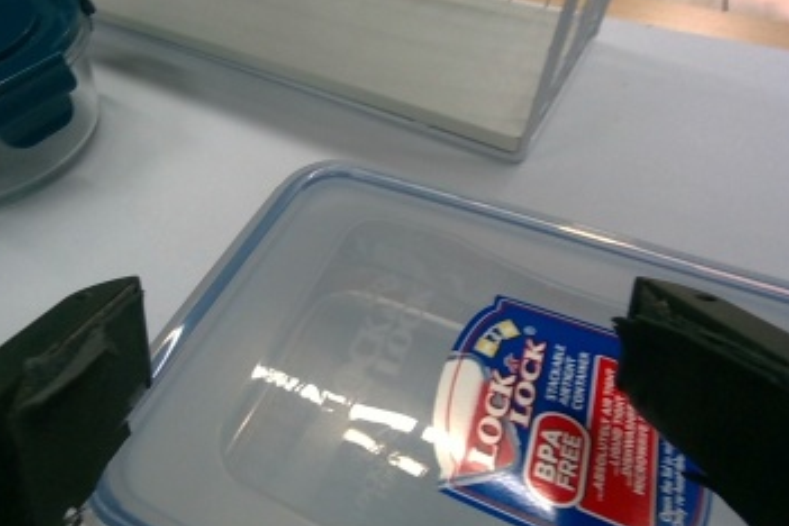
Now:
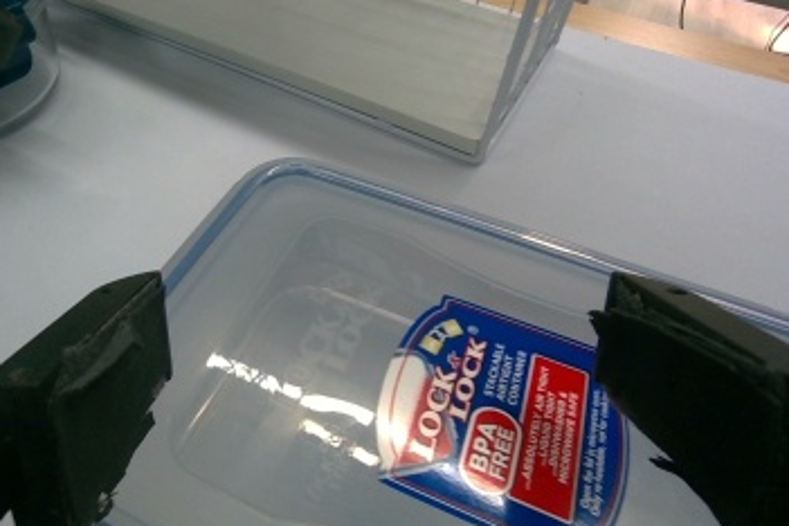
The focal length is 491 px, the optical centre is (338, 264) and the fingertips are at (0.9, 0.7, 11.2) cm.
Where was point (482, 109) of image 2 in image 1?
[521, 105]
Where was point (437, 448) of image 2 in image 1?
[498, 456]
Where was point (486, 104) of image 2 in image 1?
[526, 100]
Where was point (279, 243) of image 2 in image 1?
[322, 248]
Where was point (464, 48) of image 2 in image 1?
[499, 44]
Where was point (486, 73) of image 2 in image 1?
[524, 68]
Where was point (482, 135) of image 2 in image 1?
[523, 132]
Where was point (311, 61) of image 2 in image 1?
[343, 66]
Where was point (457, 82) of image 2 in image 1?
[493, 79]
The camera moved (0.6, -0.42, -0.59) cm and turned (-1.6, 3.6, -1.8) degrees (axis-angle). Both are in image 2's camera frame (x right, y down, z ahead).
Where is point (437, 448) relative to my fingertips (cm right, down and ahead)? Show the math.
Match in image 1: (498, 456)
Lens distortion: small, but the point shifts too little to triangulate reliably
Estimated depth ≈ 17.7 cm
Right of the camera = (x − centre x) × depth / focal length = (437 − 338) × 17.7 / 491 = 3.6 cm
Down from the camera = (y − centre y) × depth / focal length = (448 − 264) × 17.7 / 491 = 6.6 cm
Offset = (right, down, depth) − fingertips = (3.6, 6.6, 17.7) − (0.9, 0.7, 11.2) = (2.7, 5.9, 6.5) cm
Is that point where the fingertips would close? no
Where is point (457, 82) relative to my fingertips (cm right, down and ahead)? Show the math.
Match in image 1: (493, 79)
Lens distortion: small
Without the rotation = (493, 79) rotated by (1.6, -3.6, 1.8) degrees = (467, 71)
Shift in y = 71 − 82 = -11 px
Pixels from centre = 71 − 264 = -193 px
Depth = (focal length × move down − pixels from centre × move ahead) / shift = (491 × (-0.42) − (-193) × (-0.59)) / (-11) = (-206.22 − 113.87) / (-11) = -320.09 / (-11) = 29.1 cm
Right of the camera = (x − centre x) × depth / focal length = (457 − 338) × 29.1 / 491 = 7.1 cm
Down from the camera = (y − centre y) × depth / focal length = (82 − 264) × 29.1 / 491 = -10.8 cm
Offset = (right, down, depth) − fingertips = (7.1, -10.8, 29.1) − (0.9, 0.7, 11.2) = (6.2, -11.5, 17.9) cm
Is that point where the fingertips would close? no
